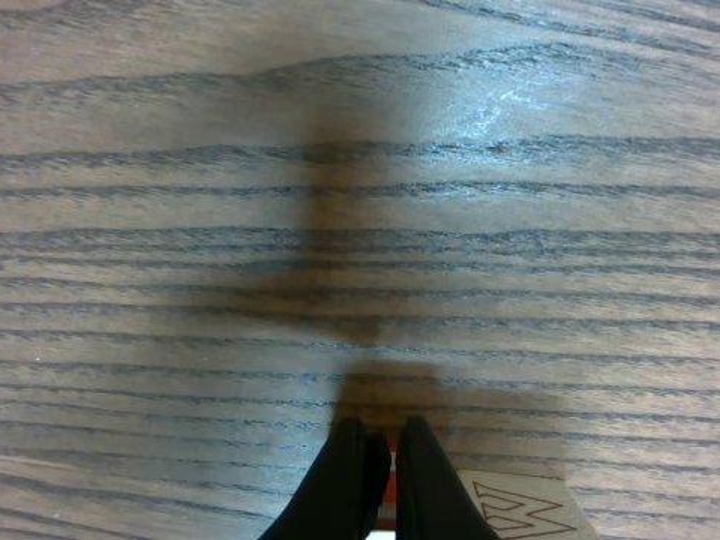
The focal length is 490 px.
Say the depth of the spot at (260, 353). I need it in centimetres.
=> 11.7 cm.
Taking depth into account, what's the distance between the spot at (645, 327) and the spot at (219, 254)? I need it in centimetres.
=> 10.2 cm.
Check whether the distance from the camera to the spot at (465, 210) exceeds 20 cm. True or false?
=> False.
